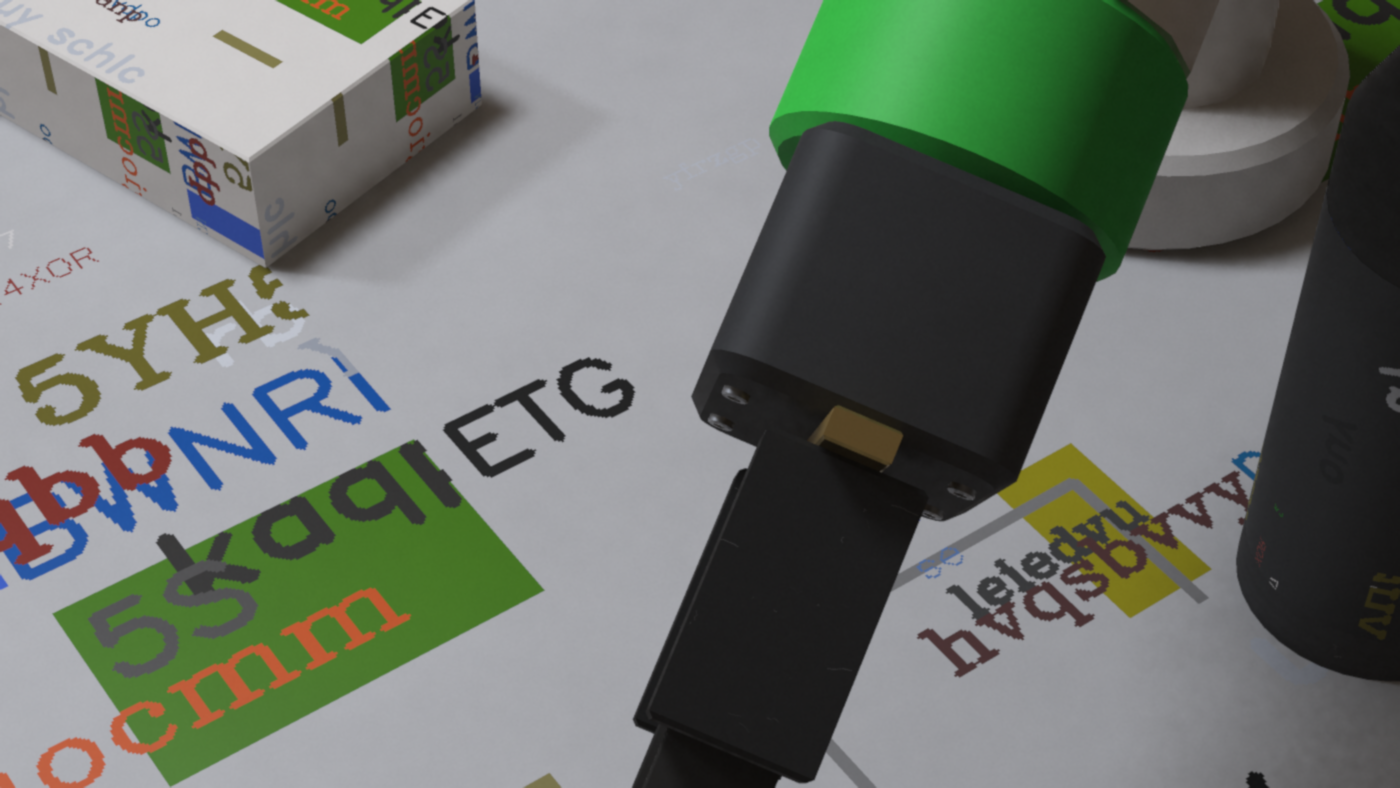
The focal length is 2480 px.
The scene depth at the spot at (862, 524) is 40.9 centimeters.
The spot at (790, 501) lies at roughly 40.9 centimeters from the camera.
The photo places the spot at (325, 84) at a depth of 69.4 centimeters.
Going straight from the spot at (862, 524) to the spot at (790, 501) covers 1.2 centimeters.
